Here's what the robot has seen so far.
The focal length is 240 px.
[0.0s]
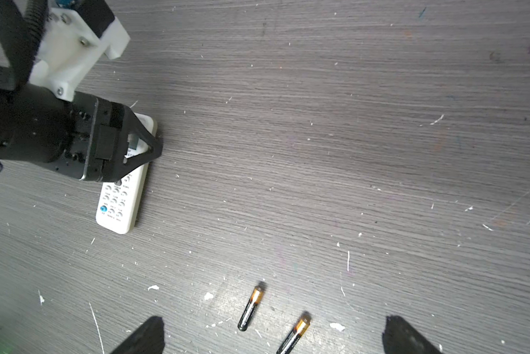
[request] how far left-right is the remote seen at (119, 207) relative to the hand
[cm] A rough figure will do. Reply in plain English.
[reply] Estimate: 19 cm to the left.
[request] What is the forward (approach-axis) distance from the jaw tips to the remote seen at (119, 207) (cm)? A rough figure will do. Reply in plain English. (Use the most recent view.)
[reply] 19 cm from the fingertips.
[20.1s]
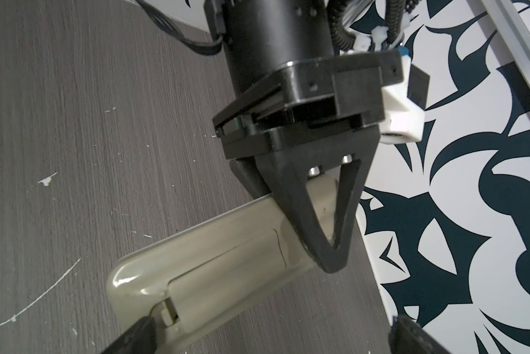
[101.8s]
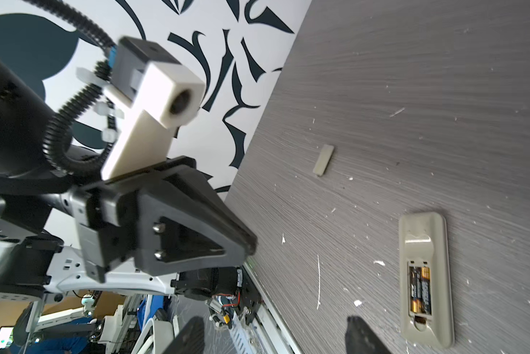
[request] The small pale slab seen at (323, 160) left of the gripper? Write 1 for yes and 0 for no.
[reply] 0
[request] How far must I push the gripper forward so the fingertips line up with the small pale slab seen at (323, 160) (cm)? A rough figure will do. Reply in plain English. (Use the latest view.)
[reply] About 38 cm.
